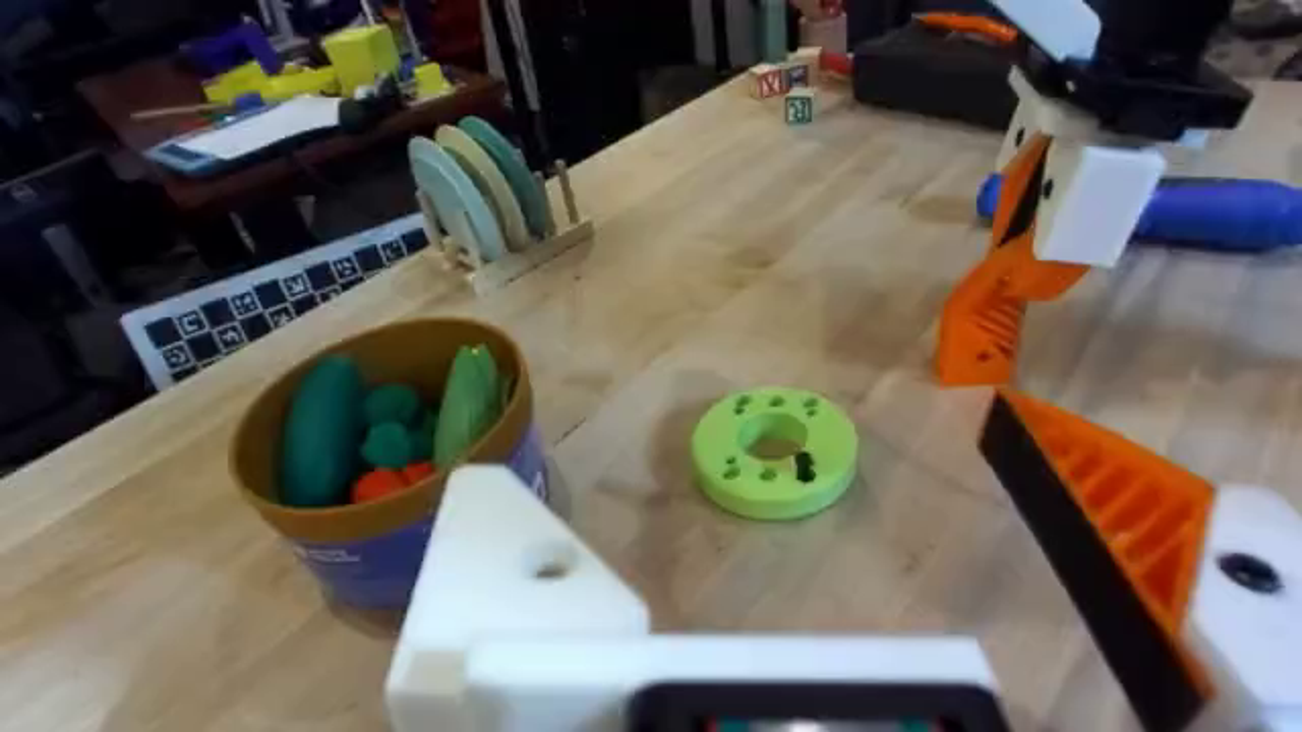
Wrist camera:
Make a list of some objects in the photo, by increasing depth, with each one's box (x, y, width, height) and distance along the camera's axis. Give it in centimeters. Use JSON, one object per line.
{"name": "brown bowl", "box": [230, 319, 315, 289], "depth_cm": 30.8}
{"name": "dark green toy cucumber", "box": [281, 356, 85, 152], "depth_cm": 36.3}
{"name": "green ring", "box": [692, 388, 167, 133], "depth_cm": 37.8}
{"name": "black case", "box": [852, 24, 165, 106], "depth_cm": 75.8}
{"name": "wooden letter block", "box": [785, 87, 29, 37], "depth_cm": 80.9}
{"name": "wooden letter block", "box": [749, 63, 38, 37], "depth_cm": 90.2}
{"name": "checkered calibration board", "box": [120, 214, 307, 176], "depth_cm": 149.1}

